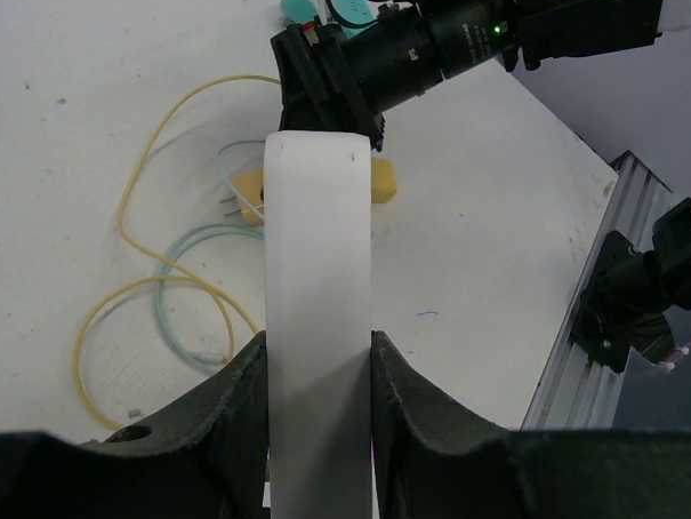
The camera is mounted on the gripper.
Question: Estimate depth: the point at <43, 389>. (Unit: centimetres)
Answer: 28.0 cm

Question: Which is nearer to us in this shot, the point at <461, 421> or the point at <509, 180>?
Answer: the point at <461, 421>

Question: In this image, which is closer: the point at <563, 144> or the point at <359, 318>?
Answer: the point at <359, 318>

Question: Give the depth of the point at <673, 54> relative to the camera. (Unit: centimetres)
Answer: 59.3 cm

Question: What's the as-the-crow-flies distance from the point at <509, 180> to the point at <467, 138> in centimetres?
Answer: 7.5 cm

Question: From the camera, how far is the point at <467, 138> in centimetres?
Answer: 56.0 cm

